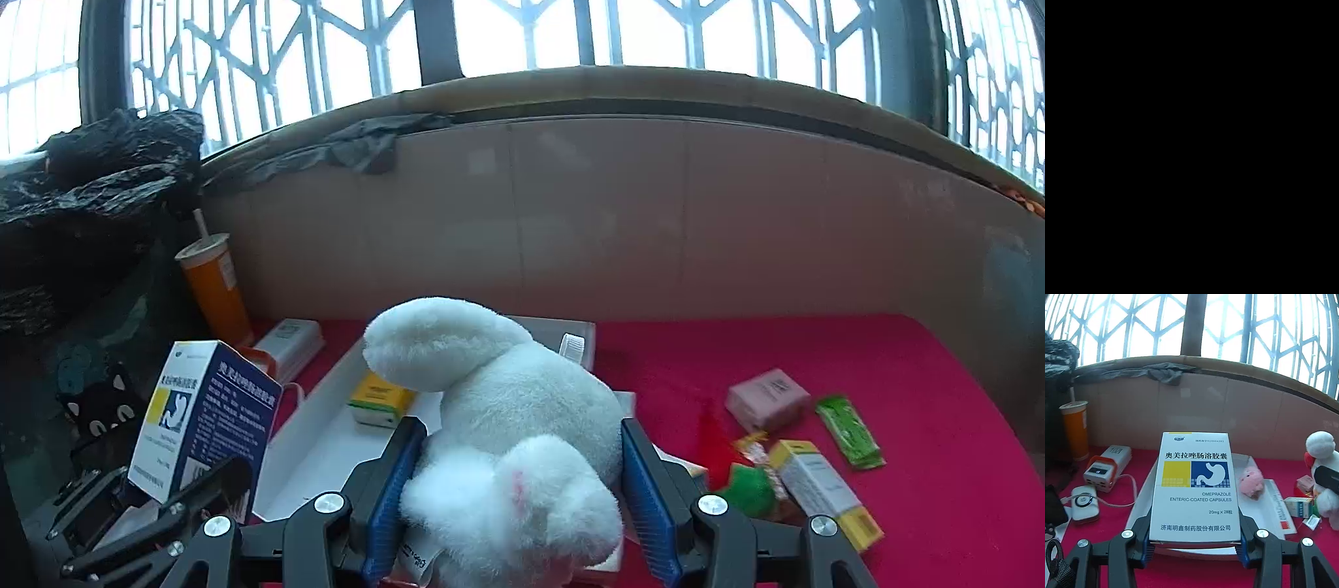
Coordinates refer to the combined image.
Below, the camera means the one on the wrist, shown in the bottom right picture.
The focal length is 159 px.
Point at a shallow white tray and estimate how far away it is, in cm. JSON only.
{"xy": [1262, 515], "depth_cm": 29.4}
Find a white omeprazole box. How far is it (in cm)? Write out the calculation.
Location: (1196, 489)
Edges: (1154, 487), (1235, 487)
Size in the image = 1235 - 1154 = 81 px
Real size ~ 4.8 cm
Distance from the camera = focal length * real size / size in the image = 159 * 4.8 / 81 = 9.4 cm
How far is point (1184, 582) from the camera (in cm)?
17.5
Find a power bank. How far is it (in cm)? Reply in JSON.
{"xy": [1104, 471], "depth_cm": 30.3}
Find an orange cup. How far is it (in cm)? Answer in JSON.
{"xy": [1075, 430], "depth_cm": 33.6}
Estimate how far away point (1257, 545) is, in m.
0.07
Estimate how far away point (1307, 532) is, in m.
0.23
